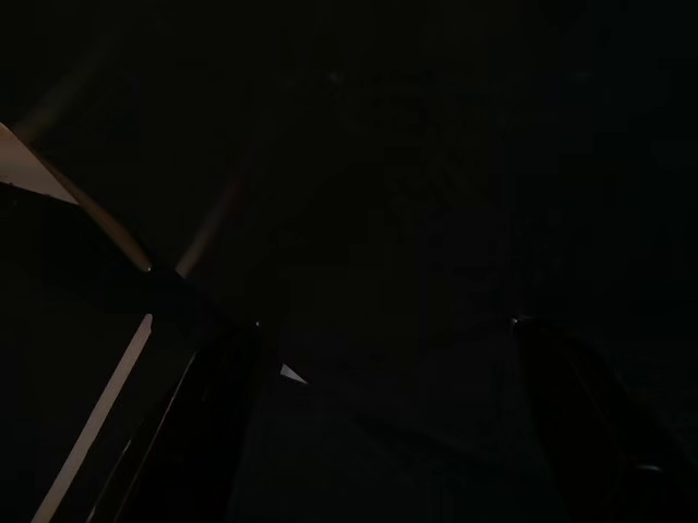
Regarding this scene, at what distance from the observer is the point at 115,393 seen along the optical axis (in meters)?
0.837

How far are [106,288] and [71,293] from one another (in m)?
0.084

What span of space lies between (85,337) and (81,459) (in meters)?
0.248

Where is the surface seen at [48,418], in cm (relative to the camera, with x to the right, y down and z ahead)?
(-59.9, 32.5, 87.1)

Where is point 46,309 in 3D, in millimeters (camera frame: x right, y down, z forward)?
(-676, 122, 976)

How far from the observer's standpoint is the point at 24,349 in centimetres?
93.0

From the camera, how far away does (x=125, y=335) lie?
3.042 ft

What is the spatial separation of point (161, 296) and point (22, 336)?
310 mm

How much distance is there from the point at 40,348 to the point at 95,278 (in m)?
0.177

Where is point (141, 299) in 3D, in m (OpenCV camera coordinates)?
(-0.456, 0.095, 0.959)

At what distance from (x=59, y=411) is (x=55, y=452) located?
0.076 metres

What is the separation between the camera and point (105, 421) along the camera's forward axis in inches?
33.43

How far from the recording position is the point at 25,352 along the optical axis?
3.038 feet

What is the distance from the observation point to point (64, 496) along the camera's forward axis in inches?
31.95

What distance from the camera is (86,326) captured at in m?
0.953

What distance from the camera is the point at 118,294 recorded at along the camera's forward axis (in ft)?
3.192

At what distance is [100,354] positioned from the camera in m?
0.920

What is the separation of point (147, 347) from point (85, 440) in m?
0.197
